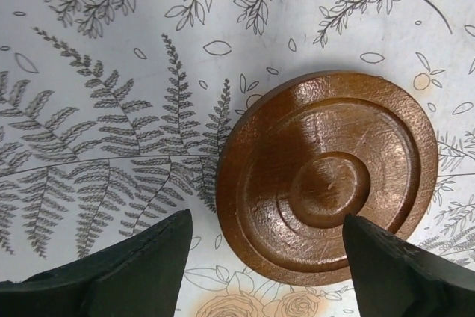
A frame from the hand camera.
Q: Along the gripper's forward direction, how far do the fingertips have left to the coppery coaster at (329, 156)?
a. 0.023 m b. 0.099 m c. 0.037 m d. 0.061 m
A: a
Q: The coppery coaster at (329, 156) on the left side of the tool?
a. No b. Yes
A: a
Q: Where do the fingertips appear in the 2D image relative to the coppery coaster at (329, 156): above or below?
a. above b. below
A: b
